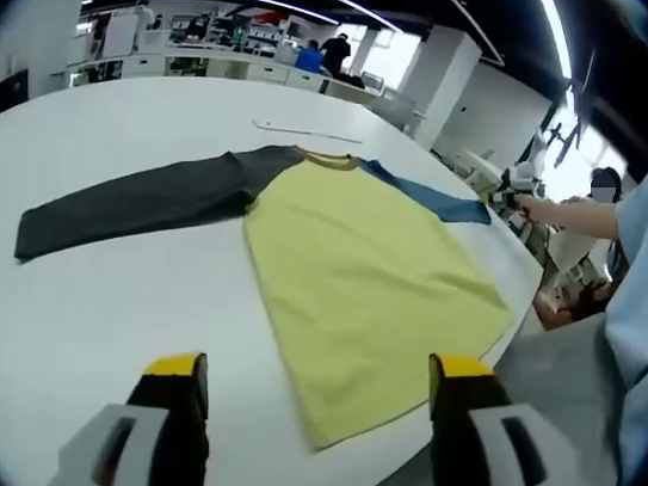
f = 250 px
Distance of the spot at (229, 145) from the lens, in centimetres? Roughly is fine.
~38cm
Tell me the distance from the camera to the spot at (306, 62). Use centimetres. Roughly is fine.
~215cm
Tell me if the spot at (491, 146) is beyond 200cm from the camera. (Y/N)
Y
